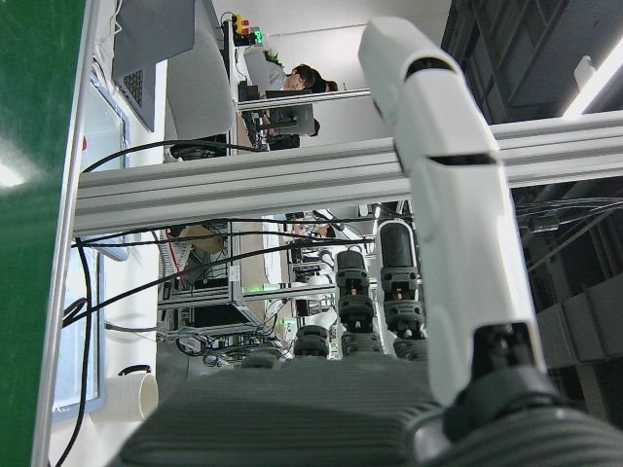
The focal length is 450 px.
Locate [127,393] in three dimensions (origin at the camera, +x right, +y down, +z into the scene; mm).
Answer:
(-325, 275, 789)

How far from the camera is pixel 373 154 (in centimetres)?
46.1

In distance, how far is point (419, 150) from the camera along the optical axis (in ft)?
0.279

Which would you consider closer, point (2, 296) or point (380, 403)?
point (380, 403)

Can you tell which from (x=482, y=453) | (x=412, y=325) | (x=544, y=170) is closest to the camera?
(x=482, y=453)

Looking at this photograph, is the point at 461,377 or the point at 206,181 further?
the point at 206,181

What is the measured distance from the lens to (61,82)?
317mm

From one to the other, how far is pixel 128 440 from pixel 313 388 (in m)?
0.035

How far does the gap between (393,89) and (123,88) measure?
109.9 centimetres

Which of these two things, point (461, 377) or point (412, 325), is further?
point (412, 325)

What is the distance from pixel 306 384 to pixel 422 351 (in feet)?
0.265

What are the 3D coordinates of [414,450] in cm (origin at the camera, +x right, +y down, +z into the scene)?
(1.6, 3.5, 7.3)

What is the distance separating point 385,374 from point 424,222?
0.114ft

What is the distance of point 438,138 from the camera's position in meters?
0.083

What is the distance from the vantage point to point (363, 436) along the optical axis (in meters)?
0.076

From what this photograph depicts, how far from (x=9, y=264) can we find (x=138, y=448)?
215 millimetres

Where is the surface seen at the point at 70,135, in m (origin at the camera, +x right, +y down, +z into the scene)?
(-0.173, -0.072, 0.322)

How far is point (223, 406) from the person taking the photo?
86mm

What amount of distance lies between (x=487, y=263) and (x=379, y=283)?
0.477 feet

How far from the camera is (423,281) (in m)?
0.082

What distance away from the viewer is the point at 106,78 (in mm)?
955

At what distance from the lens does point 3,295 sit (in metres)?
0.237

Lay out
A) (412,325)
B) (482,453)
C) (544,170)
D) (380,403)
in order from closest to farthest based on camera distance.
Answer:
(482,453), (380,403), (412,325), (544,170)
